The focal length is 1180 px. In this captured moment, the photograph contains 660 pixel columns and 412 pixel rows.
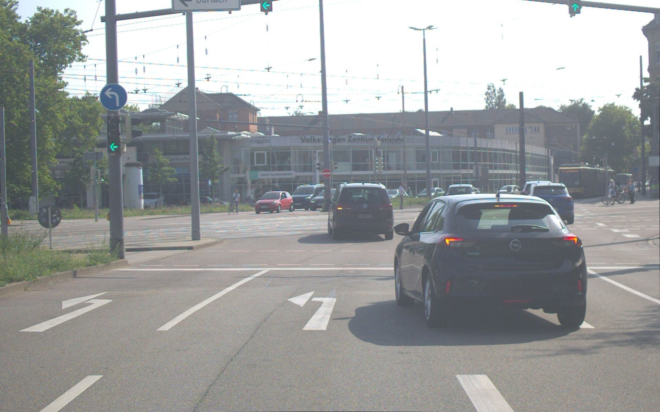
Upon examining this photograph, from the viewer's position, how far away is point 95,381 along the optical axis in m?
9.24

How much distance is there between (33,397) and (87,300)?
7.51m

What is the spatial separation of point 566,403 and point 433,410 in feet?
3.27

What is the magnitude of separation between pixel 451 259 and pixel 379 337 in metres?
1.11

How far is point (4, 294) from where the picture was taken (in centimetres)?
1619

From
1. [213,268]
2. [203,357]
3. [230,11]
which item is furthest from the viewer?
[230,11]

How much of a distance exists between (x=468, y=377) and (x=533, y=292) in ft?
7.30

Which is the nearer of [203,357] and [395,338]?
[203,357]

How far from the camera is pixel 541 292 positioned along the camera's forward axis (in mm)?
11516

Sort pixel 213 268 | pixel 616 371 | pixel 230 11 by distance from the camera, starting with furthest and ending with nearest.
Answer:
pixel 230 11 → pixel 213 268 → pixel 616 371

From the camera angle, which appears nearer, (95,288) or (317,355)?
(317,355)

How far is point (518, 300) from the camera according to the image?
38.1 ft

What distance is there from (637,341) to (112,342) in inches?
204

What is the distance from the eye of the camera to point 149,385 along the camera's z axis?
29.8 feet

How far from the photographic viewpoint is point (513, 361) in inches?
411

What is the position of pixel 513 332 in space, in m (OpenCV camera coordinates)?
(1.97, 1.39, 12.55)

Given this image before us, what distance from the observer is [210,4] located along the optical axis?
25784 millimetres

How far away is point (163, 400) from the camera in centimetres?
852

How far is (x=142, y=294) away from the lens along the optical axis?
55.5 feet

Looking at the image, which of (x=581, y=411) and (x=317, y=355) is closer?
(x=581, y=411)

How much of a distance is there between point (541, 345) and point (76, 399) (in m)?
4.85

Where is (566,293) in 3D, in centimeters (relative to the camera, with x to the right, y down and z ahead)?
(231, 88, 1138)

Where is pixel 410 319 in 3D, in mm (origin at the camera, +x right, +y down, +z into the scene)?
(960, 1357, 13727)
